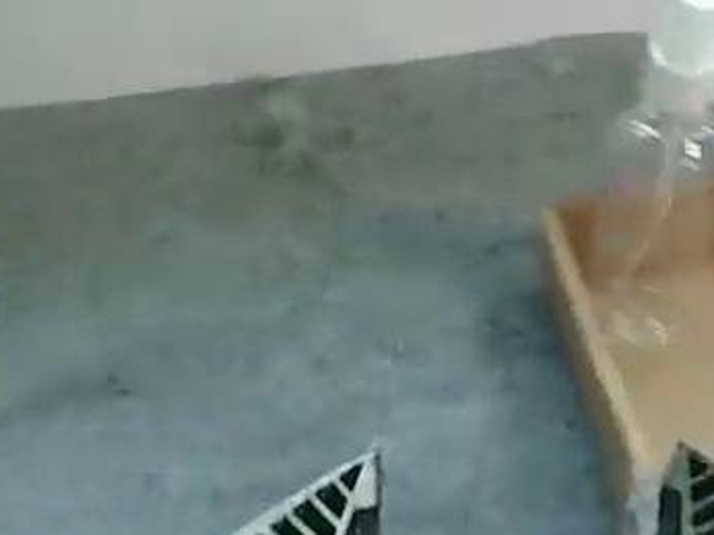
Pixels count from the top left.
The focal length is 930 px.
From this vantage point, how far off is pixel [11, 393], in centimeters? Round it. approximately 35 cm
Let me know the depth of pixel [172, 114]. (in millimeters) approximately 455 mm
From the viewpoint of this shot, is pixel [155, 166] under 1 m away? yes
